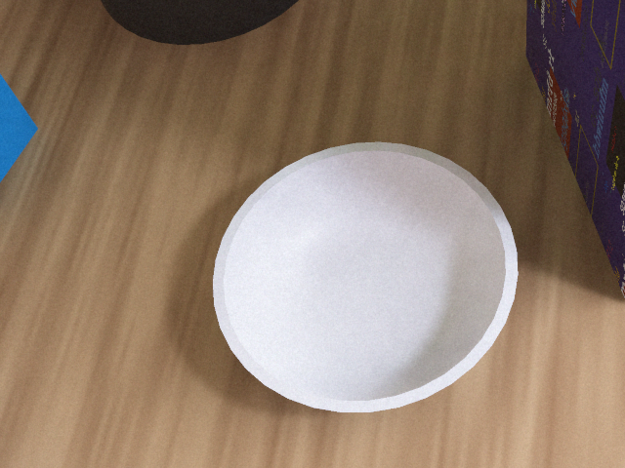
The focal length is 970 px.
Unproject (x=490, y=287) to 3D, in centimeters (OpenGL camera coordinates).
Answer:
(4.6, -1.4, -25.3)

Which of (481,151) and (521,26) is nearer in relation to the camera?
(481,151)

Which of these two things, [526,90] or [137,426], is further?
[526,90]

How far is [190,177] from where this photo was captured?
0.307 meters

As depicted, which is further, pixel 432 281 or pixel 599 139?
pixel 432 281

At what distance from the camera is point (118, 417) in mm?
269

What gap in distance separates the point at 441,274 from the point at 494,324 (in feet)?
0.109

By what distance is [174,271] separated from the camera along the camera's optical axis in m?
0.290

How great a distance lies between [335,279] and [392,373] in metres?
0.034

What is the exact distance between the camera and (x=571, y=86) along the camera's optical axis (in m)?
0.259

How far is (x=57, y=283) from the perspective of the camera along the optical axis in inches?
11.62

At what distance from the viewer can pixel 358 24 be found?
32.7 cm

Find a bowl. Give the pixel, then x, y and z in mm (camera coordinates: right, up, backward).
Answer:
(365, 277), at (15, -12, -273)

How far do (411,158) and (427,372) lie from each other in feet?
0.198

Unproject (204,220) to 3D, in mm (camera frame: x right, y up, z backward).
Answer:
(-33, 4, -297)

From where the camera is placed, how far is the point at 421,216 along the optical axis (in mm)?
275

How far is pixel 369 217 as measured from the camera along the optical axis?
28.0cm

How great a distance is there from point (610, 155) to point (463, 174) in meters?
0.041
